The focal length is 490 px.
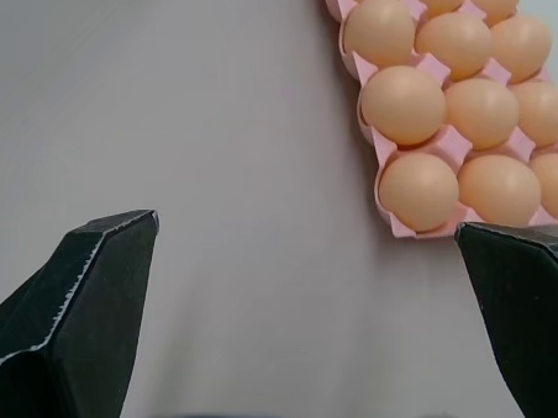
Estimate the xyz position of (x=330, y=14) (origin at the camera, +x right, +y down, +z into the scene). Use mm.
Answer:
(34, -129, 319)

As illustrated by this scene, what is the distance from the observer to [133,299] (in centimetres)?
8.8

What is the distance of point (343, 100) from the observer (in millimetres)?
292

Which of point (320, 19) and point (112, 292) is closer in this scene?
point (112, 292)

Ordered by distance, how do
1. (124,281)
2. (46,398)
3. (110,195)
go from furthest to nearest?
(110,195), (124,281), (46,398)

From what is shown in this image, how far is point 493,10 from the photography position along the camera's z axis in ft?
1.03

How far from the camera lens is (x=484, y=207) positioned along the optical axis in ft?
0.82

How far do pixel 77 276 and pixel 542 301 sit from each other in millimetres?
69

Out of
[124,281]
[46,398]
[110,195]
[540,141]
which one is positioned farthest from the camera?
[540,141]

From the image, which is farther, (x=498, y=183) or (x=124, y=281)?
(x=498, y=183)

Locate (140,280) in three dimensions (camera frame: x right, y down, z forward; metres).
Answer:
(-0.026, 0.014, 0.092)

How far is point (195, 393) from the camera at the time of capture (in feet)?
0.64

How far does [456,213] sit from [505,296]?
6.65 inches

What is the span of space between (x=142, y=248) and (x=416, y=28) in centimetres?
25.6

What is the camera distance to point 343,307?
232 mm

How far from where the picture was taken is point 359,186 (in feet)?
0.88

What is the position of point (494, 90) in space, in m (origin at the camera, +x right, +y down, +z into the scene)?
(0.117, -0.064, 0.263)

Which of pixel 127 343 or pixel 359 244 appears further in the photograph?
pixel 359 244

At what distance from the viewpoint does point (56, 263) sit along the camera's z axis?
0.07 m

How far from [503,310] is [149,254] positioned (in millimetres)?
69

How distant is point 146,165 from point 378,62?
13.6 cm

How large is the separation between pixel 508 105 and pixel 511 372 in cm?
21.2

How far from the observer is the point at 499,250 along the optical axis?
89 millimetres
